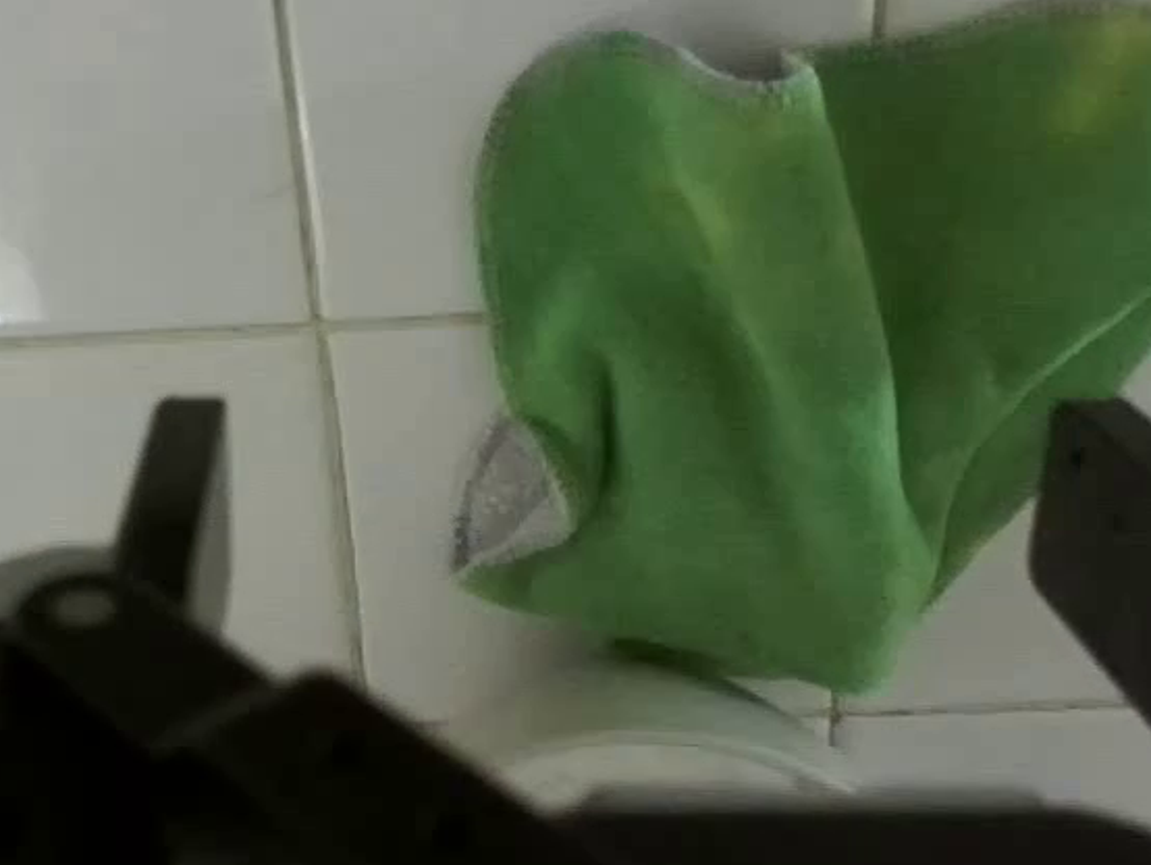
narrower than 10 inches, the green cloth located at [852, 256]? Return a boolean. True
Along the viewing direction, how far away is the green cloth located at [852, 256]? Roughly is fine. About 11 inches.
